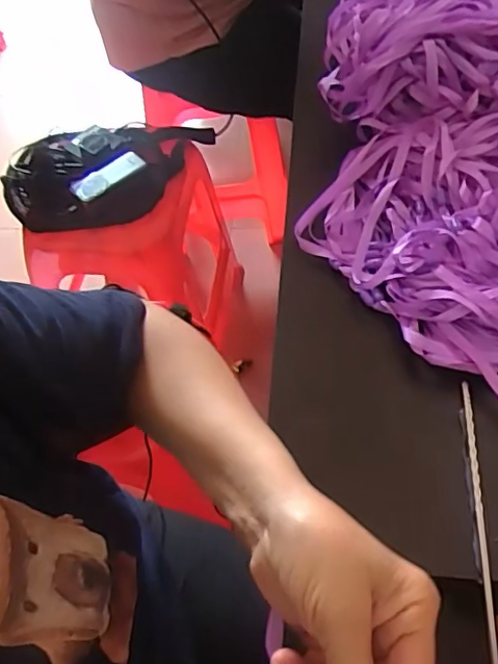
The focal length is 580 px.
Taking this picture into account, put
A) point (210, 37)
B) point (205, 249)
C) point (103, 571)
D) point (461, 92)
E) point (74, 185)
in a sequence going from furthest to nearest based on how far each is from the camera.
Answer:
1. point (205, 249)
2. point (210, 37)
3. point (74, 185)
4. point (461, 92)
5. point (103, 571)

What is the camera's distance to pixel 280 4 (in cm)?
120.6

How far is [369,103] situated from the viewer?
0.605 metres

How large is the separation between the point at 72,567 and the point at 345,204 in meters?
0.402

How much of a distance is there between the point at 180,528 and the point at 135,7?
3.235 ft

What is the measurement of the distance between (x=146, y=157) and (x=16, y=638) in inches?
37.64

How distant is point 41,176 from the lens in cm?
103.7

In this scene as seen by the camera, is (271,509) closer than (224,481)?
Yes

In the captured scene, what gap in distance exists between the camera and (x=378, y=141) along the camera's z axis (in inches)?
22.73

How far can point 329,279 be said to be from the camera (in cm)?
53.8

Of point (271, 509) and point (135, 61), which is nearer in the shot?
point (271, 509)

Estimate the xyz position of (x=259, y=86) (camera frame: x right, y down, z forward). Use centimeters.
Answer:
(2.3, -52.9, 126.2)

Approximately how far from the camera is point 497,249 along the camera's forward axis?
0.468m

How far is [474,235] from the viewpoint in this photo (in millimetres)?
469

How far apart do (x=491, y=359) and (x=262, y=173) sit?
1.131 meters

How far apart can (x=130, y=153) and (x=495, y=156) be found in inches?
27.63

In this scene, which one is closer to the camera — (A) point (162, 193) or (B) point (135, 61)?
(A) point (162, 193)

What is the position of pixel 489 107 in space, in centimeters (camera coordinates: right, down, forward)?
(22.8, -21.2, 55.1)

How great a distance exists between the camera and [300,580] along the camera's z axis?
273 millimetres

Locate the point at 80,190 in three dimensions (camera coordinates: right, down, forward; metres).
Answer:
(-0.289, -0.242, 1.007)

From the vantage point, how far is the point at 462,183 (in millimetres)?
512

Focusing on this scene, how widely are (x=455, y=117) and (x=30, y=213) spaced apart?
0.773 metres

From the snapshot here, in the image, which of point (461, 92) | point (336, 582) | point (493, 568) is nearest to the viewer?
point (336, 582)
